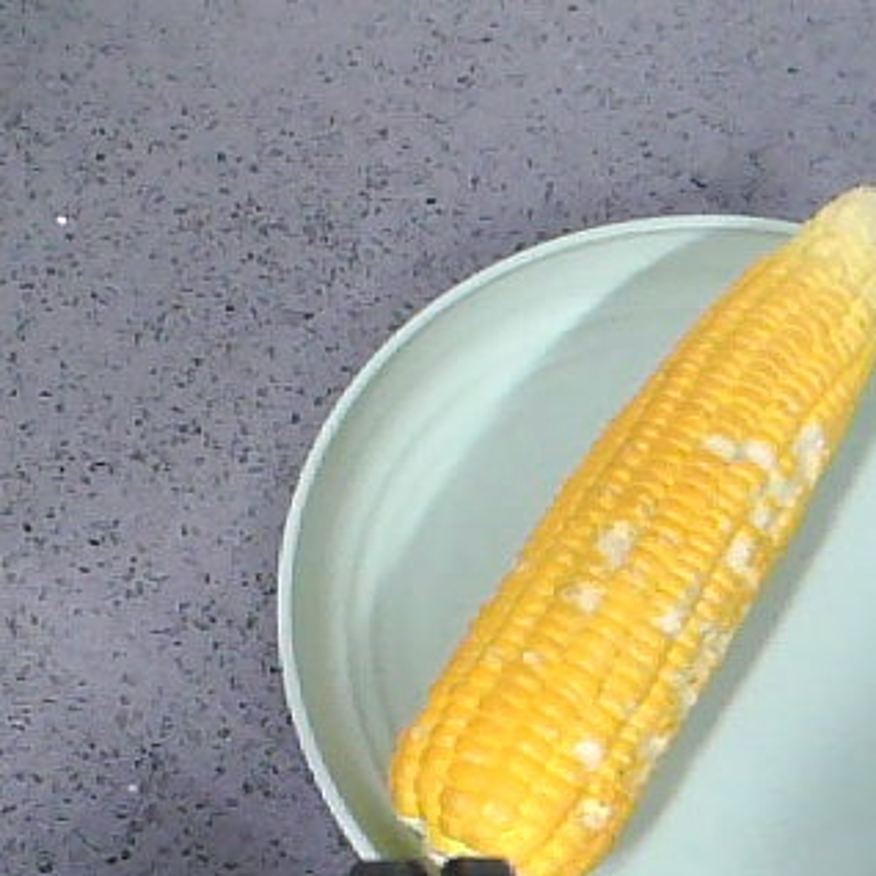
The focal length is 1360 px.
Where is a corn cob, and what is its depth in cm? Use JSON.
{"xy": [566, 690], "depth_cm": 23.5}
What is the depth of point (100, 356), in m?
0.331
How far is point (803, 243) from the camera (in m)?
0.304
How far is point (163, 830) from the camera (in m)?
0.286
